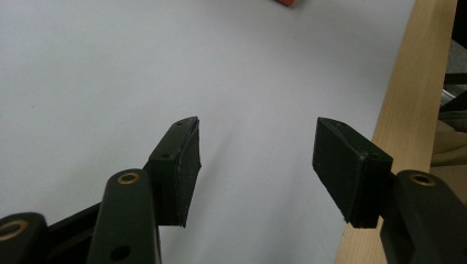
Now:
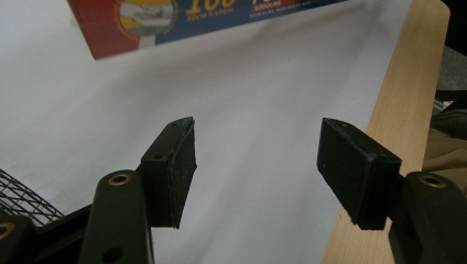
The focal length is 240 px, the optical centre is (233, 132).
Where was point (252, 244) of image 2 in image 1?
out of view
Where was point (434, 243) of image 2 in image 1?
on the gripper
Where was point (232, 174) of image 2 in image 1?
[221, 190]
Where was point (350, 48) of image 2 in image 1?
[356, 31]
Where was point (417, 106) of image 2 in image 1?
[425, 98]
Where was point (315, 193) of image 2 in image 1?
[318, 208]
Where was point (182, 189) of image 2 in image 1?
on the gripper
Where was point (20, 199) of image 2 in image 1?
out of view
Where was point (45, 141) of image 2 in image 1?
out of view
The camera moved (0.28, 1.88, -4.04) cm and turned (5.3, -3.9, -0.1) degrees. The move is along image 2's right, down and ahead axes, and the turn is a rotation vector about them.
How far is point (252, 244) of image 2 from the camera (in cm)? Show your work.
Match in image 1: out of view, so can't triangulate
Depth by eye ≈ 17.6 cm
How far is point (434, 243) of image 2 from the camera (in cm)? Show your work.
Match in image 1: it moves with the camera, so can't triangulate
Depth by eye ≈ 4.9 cm
